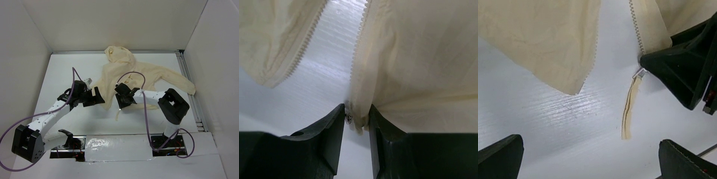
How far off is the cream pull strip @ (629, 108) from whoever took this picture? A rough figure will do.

12 inches.

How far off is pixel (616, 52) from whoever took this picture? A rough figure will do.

11 inches.

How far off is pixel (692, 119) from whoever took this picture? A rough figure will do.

15 inches.

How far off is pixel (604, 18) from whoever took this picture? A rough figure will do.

10 inches.

